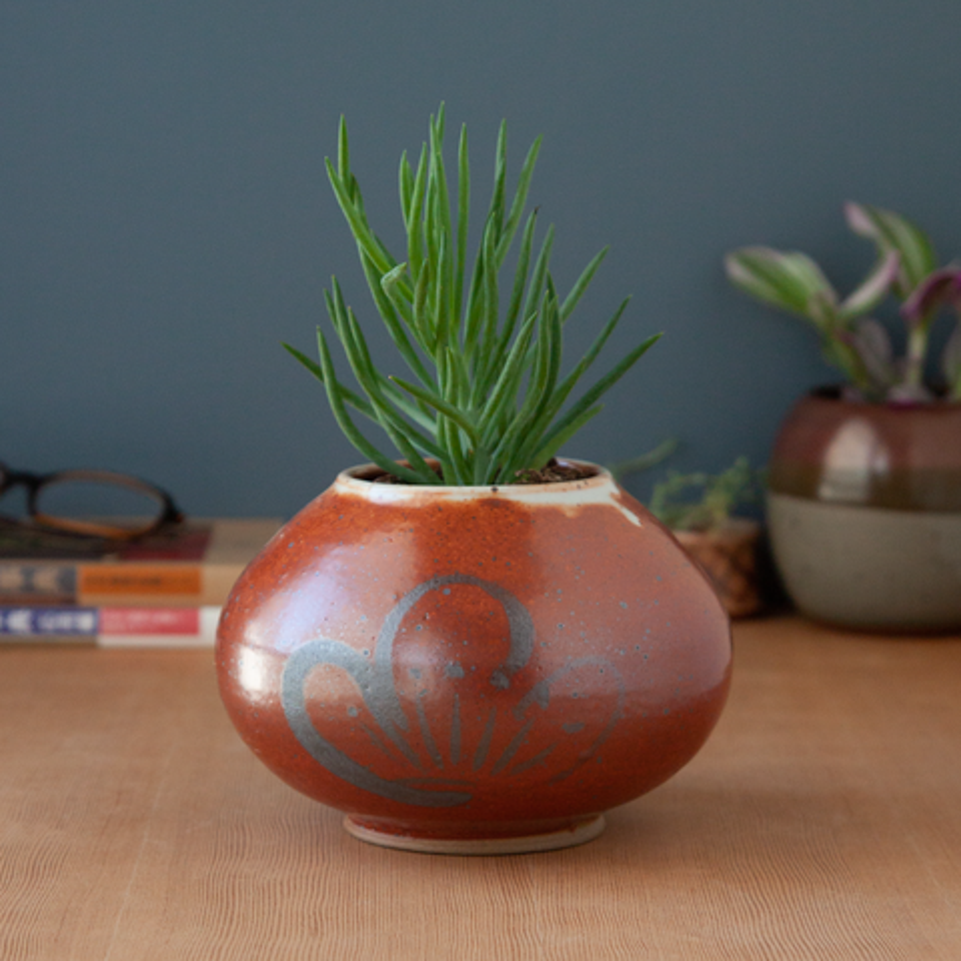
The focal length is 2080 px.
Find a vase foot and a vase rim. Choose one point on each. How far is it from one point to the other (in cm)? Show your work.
Vase foot: at (479, 843), depth: about 60.7 cm
Vase rim: at (475, 491), depth: about 58.7 cm
Difference across the image: about 10.3 cm
Depth difference = 60.7 - 58.7 = 2.0 cm
Straight-line distance = sqrt(difference across the image^2 + depth difference^2) = sqrt(10.3^2 + 2.0^2) = 10.5 cm
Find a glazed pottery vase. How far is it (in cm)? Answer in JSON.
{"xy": [473, 661], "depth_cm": 56.6}
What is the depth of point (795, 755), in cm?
73.2
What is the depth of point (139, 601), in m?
0.91
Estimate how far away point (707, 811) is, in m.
0.66
